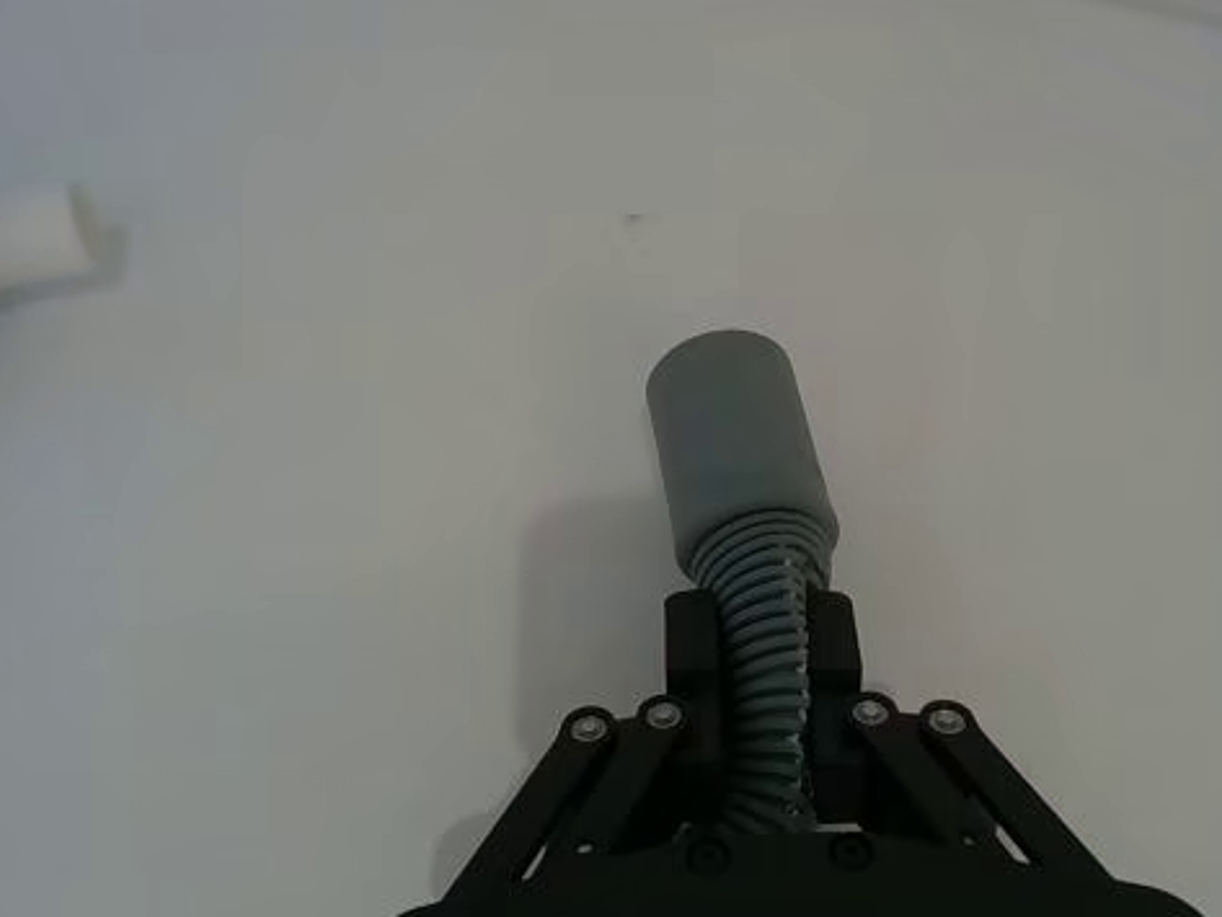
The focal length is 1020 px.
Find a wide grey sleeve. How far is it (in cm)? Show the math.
Location: (732, 432)
Endpoints: (660, 462), (810, 433)
Apparent span = sqrt((810 - 660)^2 + (462 - 433)^2) = 153 px
Real span: about 2.7 cm
Distance from the camera = focal length * real span / apparent span = 1020 * 2.7 / 153 = 18.0 cm
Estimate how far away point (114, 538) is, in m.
0.183
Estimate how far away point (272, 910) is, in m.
0.147
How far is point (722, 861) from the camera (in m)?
0.117
